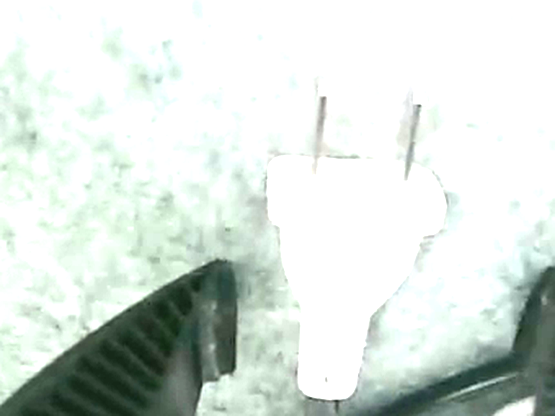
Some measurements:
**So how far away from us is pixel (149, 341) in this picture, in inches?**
4.2 inches

